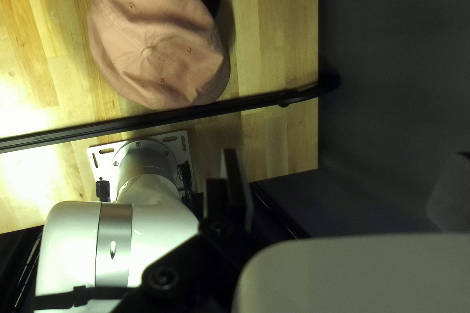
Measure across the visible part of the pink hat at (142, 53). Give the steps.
Physical size ≈ 19.0 cm
Edges: (91, 53), (226, 53)
Size in the image = 226 − 91 = 135 px
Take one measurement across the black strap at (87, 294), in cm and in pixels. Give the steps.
Physical size ≈ 9.6 cm
Edges: (33, 304), (126, 287)
Size in the image = √((126 − 33)² + (304 − 287)²) = 95 px
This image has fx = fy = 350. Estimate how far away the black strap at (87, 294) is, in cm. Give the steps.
Depth = focal length × physical size ÷ size in the image = 350 × 9.6 ÷ 95 = 35.4 cm
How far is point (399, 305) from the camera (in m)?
0.062
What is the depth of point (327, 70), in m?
0.653
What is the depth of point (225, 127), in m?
0.666
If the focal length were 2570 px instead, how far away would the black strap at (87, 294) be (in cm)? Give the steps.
Depth = focal length × physical size ÷ size in the image = 2570 × 9.6 ÷ 95 = 259.7 cm
